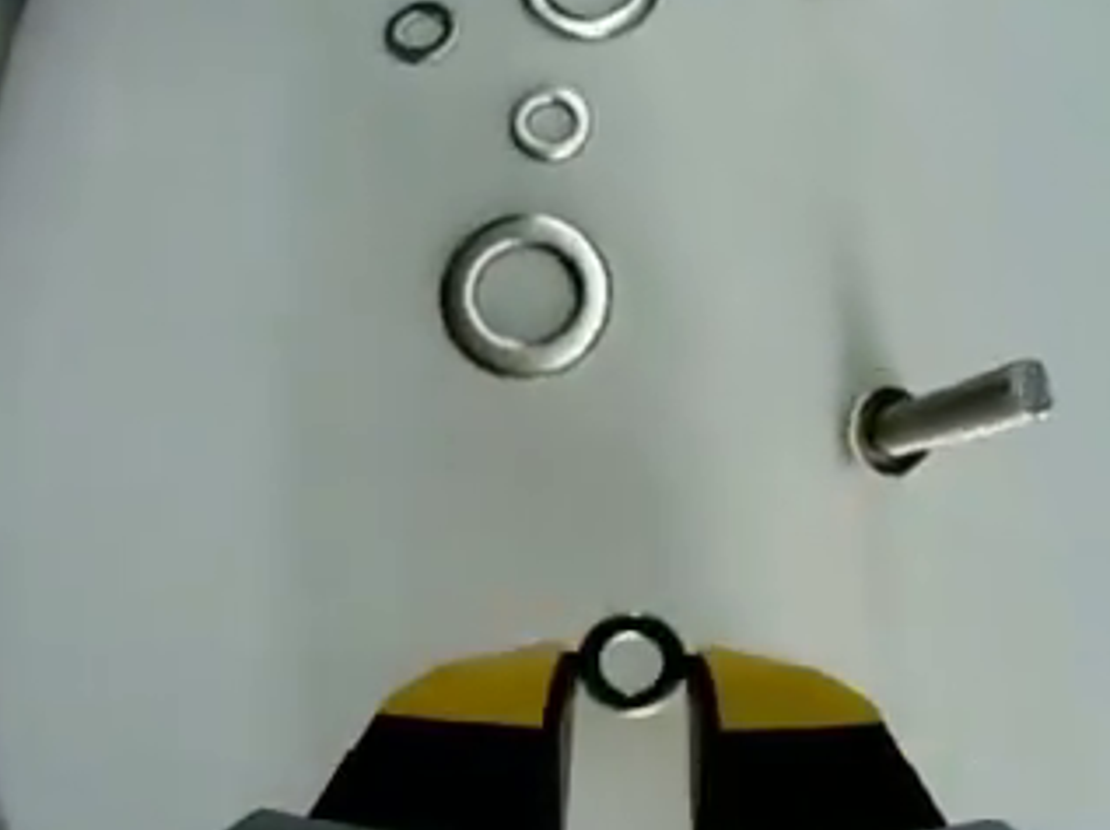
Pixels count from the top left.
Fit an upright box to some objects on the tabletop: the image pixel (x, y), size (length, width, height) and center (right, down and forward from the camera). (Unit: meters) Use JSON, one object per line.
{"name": "silver metal bolt", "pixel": [891, 432], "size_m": [0.017, 0.009, 0.063], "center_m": [0.065, 0.003, 0.119]}

